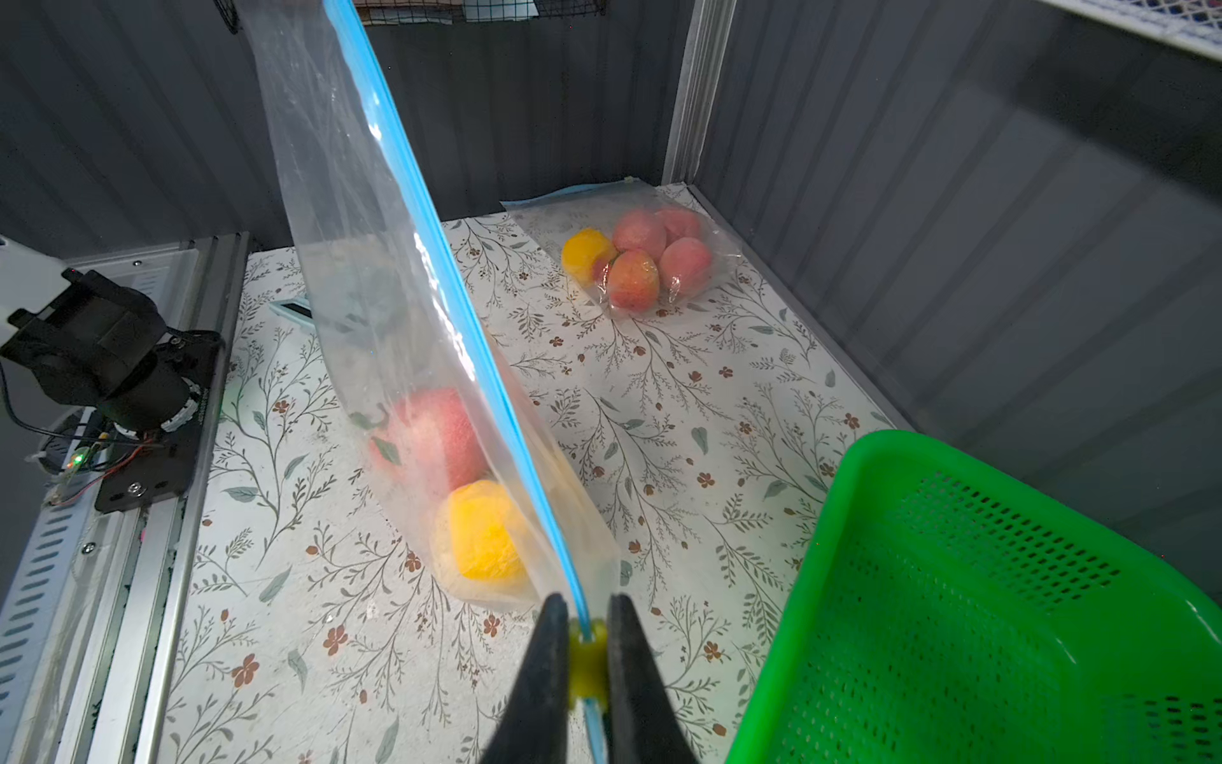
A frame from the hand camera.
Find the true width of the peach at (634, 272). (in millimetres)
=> 65 mm.
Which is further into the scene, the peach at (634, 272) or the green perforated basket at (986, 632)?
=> The peach.
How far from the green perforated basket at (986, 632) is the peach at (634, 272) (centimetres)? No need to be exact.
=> 46 cm.
